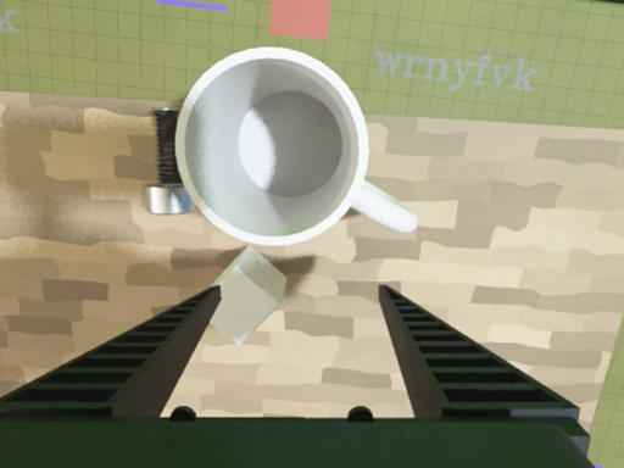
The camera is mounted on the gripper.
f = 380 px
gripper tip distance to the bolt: 10 centimetres
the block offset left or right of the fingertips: 3 centimetres to the left
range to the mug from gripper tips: 9 centimetres
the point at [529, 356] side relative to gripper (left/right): right
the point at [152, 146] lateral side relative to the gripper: left
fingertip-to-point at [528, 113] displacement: 13 centimetres to the right, 8 centimetres up, 8 centimetres forward
